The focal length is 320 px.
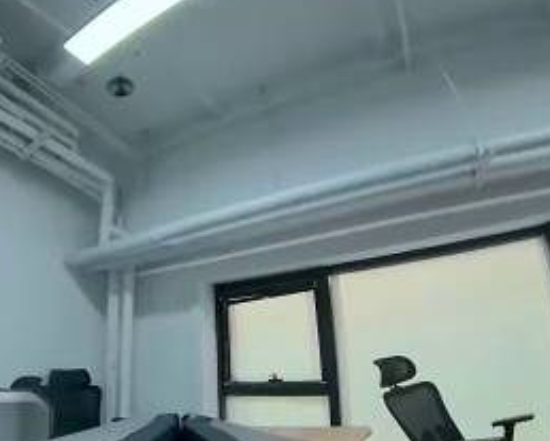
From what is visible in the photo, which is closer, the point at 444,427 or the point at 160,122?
the point at 444,427

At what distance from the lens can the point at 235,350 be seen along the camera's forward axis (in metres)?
2.536

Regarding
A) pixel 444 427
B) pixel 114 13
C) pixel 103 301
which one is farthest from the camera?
pixel 103 301

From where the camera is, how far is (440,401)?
1769mm

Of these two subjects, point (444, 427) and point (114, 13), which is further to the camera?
point (444, 427)

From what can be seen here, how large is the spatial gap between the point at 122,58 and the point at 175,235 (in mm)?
1456

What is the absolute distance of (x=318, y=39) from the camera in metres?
2.363

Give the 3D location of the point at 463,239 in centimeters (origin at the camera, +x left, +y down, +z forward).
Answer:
(-130.4, 11.0, 217.6)

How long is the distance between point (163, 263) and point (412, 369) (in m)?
2.069

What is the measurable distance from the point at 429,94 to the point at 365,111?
47.4 centimetres

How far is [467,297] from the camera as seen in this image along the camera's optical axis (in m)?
2.159

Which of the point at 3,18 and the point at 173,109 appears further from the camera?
the point at 173,109

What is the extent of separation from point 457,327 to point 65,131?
327.4cm

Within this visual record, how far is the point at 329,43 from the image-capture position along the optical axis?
2406mm

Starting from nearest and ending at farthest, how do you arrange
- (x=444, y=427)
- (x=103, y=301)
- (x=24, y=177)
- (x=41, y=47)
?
(x=444, y=427)
(x=41, y=47)
(x=24, y=177)
(x=103, y=301)

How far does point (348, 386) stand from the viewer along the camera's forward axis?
2.193m

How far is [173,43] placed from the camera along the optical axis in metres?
2.158

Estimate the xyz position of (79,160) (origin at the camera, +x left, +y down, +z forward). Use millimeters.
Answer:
(1533, -519, 2238)

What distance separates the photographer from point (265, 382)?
2.352 m

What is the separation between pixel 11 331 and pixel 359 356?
2568 mm

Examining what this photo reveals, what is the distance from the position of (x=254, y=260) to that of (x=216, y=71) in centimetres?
155.3

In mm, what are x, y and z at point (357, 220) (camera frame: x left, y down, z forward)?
(-564, -3, 2258)

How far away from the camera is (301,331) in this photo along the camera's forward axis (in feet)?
7.990
